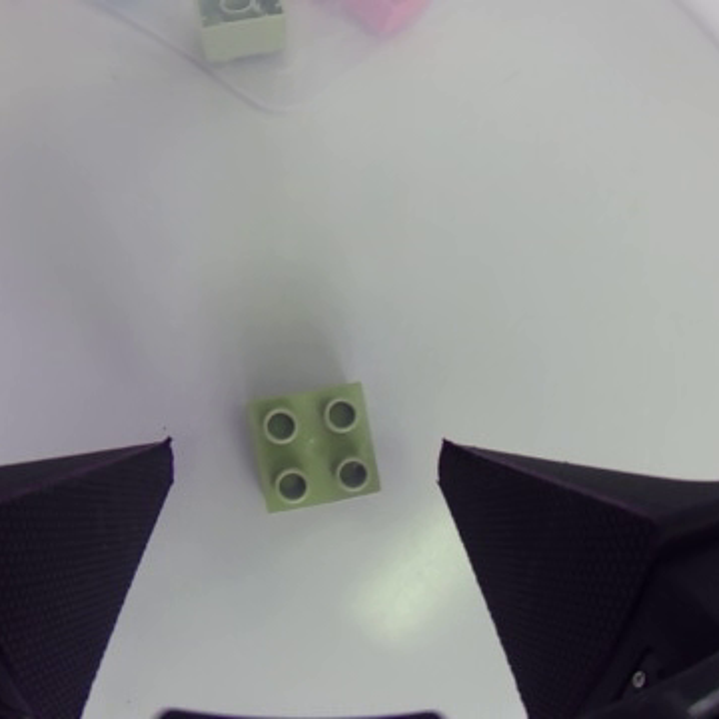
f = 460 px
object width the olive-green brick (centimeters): 3.1
